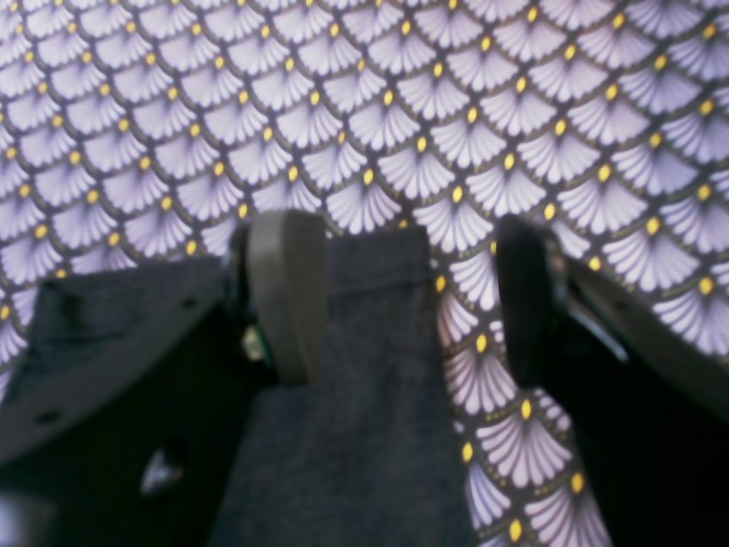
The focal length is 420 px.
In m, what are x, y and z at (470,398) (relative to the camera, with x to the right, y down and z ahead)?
(0.038, 0.045, 0.146)

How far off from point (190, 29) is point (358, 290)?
169mm

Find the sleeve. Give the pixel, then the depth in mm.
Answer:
(370, 396), 155 mm

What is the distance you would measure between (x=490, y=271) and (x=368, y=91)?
0.10 meters

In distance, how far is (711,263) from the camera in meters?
0.14

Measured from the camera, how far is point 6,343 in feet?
0.66

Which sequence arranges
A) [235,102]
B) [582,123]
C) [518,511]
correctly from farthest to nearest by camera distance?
1. [235,102]
2. [582,123]
3. [518,511]

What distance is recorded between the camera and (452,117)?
179 millimetres

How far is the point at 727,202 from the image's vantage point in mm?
142

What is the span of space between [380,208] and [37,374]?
0.16 m

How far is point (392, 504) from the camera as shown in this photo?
0.14 metres

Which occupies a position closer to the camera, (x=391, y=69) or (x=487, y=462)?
(x=487, y=462)

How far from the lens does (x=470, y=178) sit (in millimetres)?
169

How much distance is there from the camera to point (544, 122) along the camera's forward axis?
6.64 inches

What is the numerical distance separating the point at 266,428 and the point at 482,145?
0.14 m

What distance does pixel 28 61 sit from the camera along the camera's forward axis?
0.796 feet

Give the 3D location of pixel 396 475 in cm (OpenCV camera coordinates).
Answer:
(1.1, 7.0, 14.5)

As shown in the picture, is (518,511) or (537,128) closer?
(518,511)
